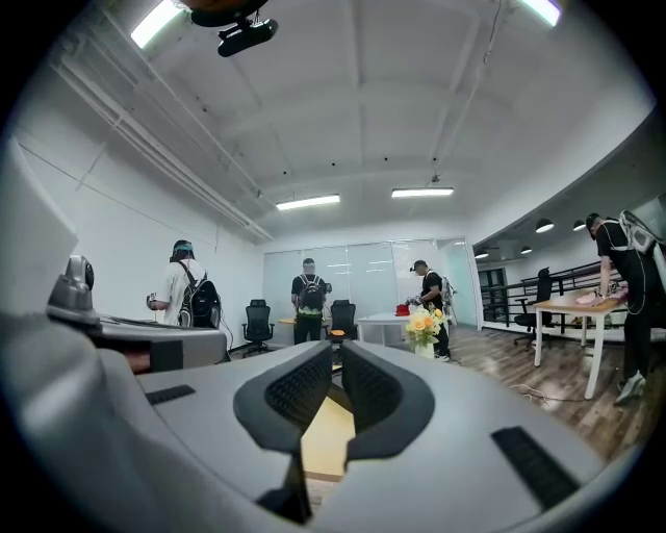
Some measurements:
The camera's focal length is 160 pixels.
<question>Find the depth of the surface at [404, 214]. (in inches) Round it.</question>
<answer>145 in, roughly.</answer>
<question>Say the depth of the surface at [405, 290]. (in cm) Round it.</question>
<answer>Estimated at 326 cm.</answer>
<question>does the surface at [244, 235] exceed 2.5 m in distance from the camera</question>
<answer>Yes.</answer>
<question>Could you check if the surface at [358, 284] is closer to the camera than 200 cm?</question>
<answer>No.</answer>
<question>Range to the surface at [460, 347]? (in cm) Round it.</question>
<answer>Estimated at 219 cm.</answer>
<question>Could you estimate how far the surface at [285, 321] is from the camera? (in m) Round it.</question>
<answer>2.73 m, roughly.</answer>
